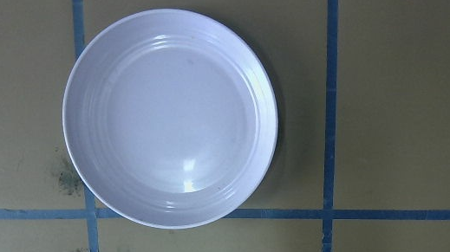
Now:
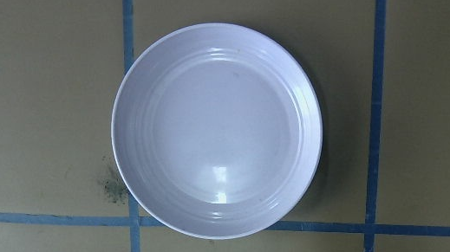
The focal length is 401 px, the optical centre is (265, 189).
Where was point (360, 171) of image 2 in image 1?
[317, 158]
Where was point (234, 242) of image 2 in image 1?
[194, 232]
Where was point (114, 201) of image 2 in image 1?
[70, 193]
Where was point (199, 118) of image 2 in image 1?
[155, 106]
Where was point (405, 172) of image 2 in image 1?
[361, 158]
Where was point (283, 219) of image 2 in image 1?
[241, 207]
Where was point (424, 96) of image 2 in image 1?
[377, 82]
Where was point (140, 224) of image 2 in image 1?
[98, 216]
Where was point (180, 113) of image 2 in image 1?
[135, 102]
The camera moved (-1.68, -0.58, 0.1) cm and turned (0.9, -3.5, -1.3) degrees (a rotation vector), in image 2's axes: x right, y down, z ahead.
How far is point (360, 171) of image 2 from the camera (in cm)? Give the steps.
Same point in image 1: (317, 158)
Lens distortion: small
With the camera's turn undone = (317, 158) rotated by (-0.9, 3.5, 1.3) degrees = (343, 166)
Parallax in x = 343 − 360 = -17 px
Pixels from centre = 343 − 265 = 78 px
Depth = (focal length × move right − pixels from centre × move ahead) / parallax = (401 × (-1.68) − 78 × 0.1) / (-17) = (-673.68 − 7.8) / (-17) = -681.48 / (-17) = 40.1 cm
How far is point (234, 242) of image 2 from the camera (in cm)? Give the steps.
Same point in image 1: (194, 232)
Lens distortion: small
With the camera's turn undone = (194, 232) rotated by (-0.9, 3.5, 1.3) degrees = (218, 237)
Parallax in x = 218 − 234 = -16 px
Pixels from centre = 218 − 265 = -47 px
Depth = (focal length × move right − pixels from centre × move ahead) / parallax = (401 × (-1.68) − (-47) × 0.1) / (-16) = (-673.68 − (-4.7)) / (-16) = -668.98 / (-16) = 41.8 cm
